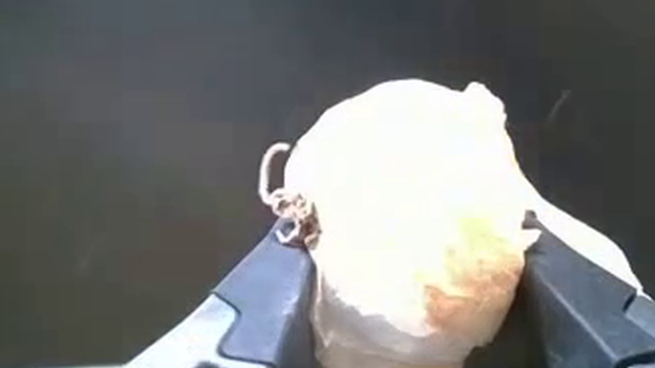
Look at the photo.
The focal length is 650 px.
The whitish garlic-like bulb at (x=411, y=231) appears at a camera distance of 9 centimeters.
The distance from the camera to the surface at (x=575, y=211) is 20 centimeters.
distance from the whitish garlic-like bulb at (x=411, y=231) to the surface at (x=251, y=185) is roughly 13 centimeters
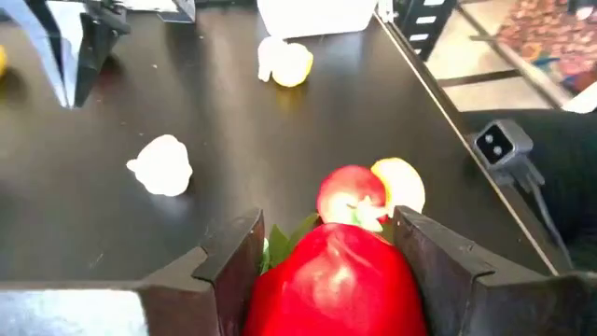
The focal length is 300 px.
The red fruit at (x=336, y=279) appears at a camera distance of 7 centimeters.
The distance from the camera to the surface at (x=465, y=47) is 199 centimeters.
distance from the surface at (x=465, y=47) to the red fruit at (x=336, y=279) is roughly 236 centimeters
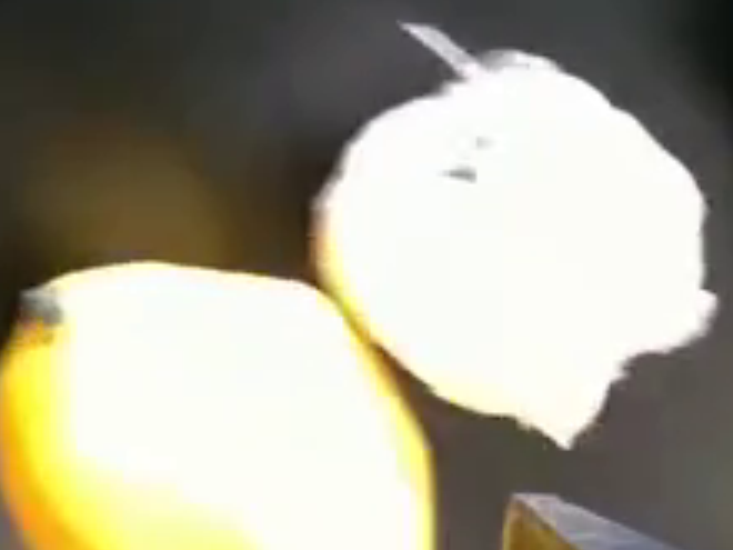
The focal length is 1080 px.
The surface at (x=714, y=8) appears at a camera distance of 18 centimeters.
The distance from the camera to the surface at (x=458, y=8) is 16 centimeters.
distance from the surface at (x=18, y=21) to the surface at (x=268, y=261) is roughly 5 centimeters
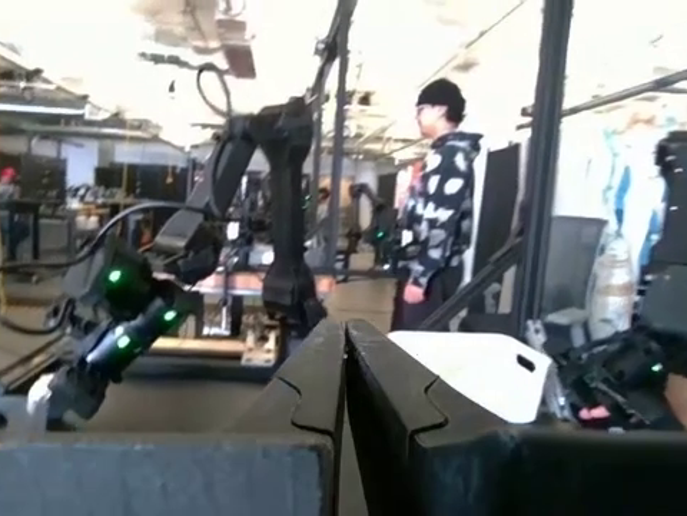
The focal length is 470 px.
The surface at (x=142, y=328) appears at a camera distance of 49 centimeters.
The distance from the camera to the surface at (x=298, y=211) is 69 centimeters.
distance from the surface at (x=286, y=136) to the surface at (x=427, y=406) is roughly 62 centimeters
